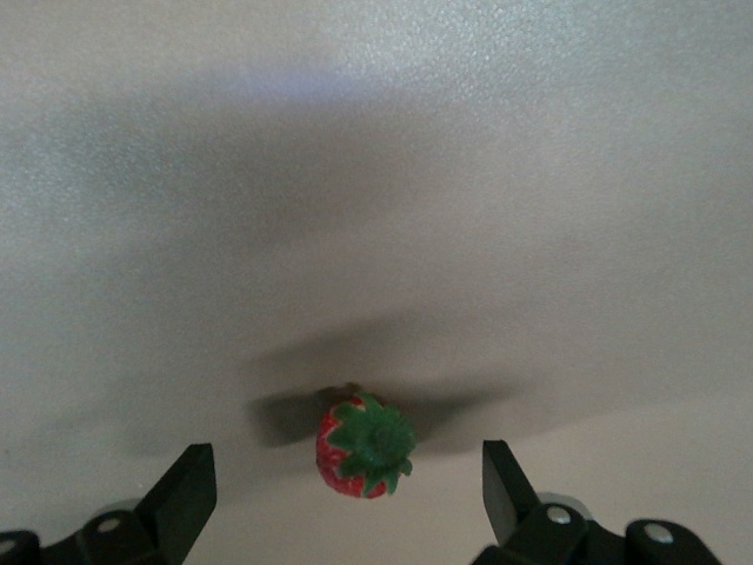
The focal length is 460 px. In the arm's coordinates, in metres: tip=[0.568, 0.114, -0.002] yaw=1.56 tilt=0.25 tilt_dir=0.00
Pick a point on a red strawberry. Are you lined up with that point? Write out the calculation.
Red strawberry: at (365, 440)
Where the gripper would land: (349, 450)
Error right in the picture ~ 0.006 m
Error up in the picture ~ 0.016 m
Picture right, in the arm's axes = (cos(yaw), sin(yaw)) = (cos(1.56), sin(1.56)) = (0.011, 1.000)
Picture up, in the arm's axes = (-sin(yaw), cos(yaw)) = (-1.000, 0.011)
Move = error right * picture right + error up * picture up = 0.006 * (0.011, 1.000) + 0.016 * (-1.000, 0.011) = (-0.016, 0.006) m
Goal = tip + move = (0.568, 0.114) + (-0.016, 0.006) = (0.552, 0.120) m
Length of the move = sqrt((-0.016)**2 + 0.006**2) = 0.017 m
Lined up (within 0.02 m)? 0.017 < 0.02, so yes
